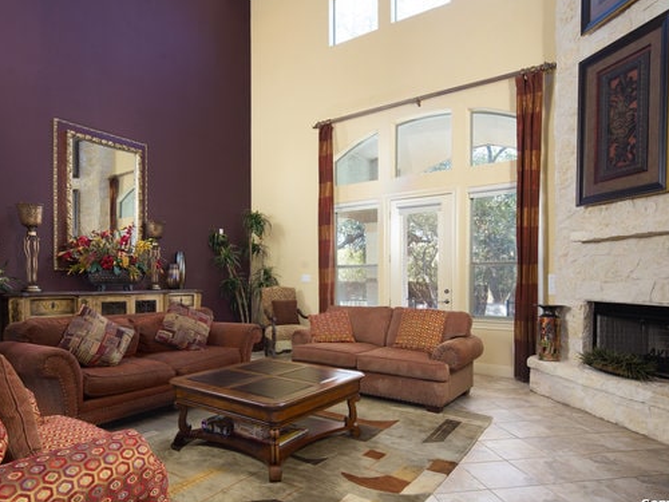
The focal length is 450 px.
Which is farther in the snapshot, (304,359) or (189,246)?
(189,246)

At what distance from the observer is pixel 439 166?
19.3ft

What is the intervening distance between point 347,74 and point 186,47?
2.40 meters

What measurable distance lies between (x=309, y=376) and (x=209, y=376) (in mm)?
717

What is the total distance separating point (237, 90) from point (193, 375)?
554 centimetres

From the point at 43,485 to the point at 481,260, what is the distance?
507 centimetres

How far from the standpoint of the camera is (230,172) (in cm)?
729

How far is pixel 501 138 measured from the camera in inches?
216

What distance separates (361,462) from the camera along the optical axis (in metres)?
2.81

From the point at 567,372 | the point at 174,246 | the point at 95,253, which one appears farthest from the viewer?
the point at 174,246

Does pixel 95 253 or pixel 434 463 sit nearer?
pixel 434 463

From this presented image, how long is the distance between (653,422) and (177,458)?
10.9 feet

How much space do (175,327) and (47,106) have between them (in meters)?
2.92

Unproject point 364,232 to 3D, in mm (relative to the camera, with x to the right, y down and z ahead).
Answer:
(428, -274, 6602)

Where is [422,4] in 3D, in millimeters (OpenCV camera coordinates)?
(1171, -3313, 6082)

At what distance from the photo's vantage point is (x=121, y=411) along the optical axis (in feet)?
10.8

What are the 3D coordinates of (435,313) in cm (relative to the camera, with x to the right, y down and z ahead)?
(99, 62, 452)

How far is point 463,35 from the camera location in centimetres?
562

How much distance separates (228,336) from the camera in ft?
14.7

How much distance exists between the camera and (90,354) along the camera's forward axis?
340cm

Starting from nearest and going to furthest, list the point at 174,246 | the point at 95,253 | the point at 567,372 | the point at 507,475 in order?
1. the point at 507,475
2. the point at 567,372
3. the point at 95,253
4. the point at 174,246

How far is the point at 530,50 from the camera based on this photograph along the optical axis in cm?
515

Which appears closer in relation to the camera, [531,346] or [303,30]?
[531,346]
